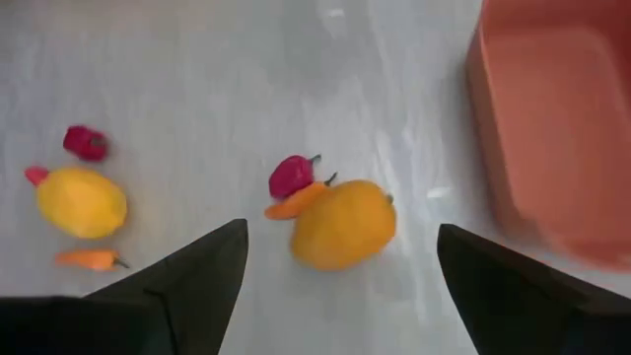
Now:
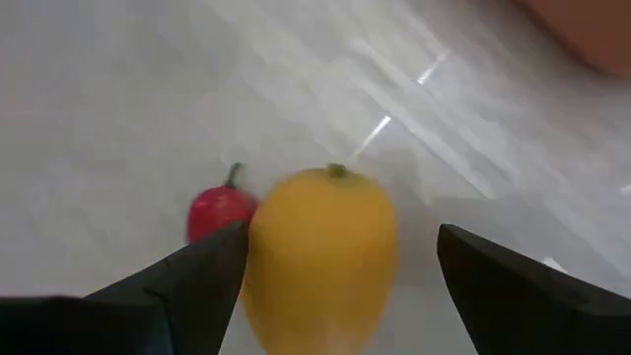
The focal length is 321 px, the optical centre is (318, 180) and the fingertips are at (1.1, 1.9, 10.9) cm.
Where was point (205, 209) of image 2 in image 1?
[293, 165]
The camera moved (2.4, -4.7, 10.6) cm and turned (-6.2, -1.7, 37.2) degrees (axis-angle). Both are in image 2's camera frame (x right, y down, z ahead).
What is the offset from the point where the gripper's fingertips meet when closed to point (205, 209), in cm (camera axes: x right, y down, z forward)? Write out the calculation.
In image 1: (293, 165)
Lens distortion: small
With the camera's turn undone = (293, 165) rotated by (6.2, 1.7, -37.2) degrees = (287, 148)
Shift in x = 287 - 205 = 82 px
Pixels from centre = 287 - 318 = -31 px
Depth = (focal length * move right - pixels from centre * move ahead) / shift = (321 * 2.4 - (-31) * 10.6) / 82 = (770.4 - (-328.6)) / 82 = 1099 / 82 = 13.4 cm
Right of the camera = (x - centre x) * depth / focal length = (205 - 318) * 13.4 / 321 = -4.7 cm
Down from the camera = (y - centre y) * depth / focal length = (209 - 180) * 13.4 / 321 = 1.2 cm
From the fingertips = (right, down, depth) - fingertips = (-4.7, 1.2, 13.4) - (1.1, 1.9, 10.9) = (-5.8, -0.7, 2.5) cm
Would closing now pinch that exact spot? no
